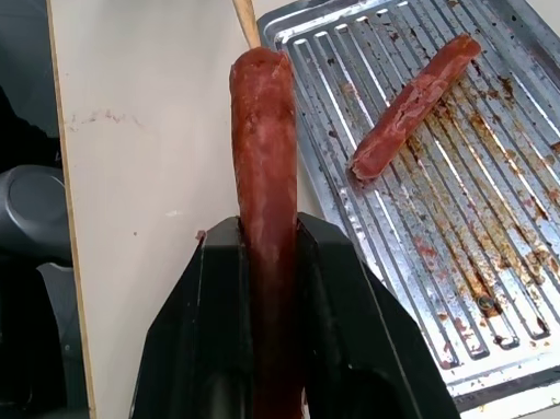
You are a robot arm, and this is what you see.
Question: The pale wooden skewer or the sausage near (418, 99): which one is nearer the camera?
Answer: The pale wooden skewer.

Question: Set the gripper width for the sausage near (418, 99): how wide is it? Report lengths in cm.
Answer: ~1.5 cm.

